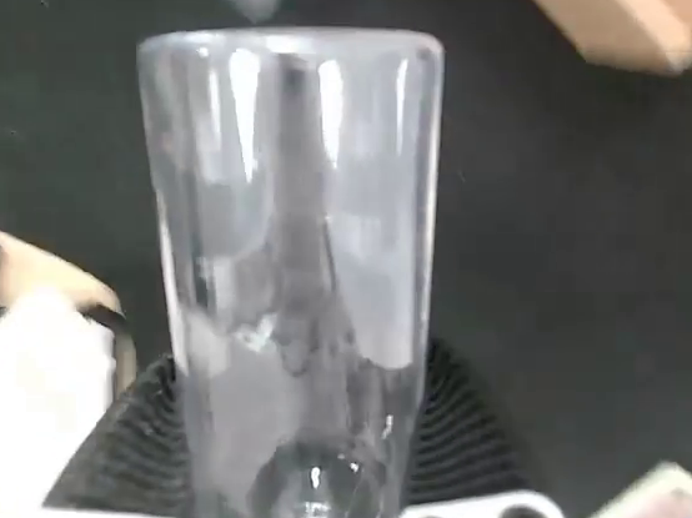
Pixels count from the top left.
the spot at pixel (50,232) camera distance - 216mm
the spot at pixel (26,6)-to-spot at pixel (491,63) depth gap - 28mm
the spot at pixel (580,182) camera distance - 237mm
the spot at pixel (55,147) z-depth - 205mm
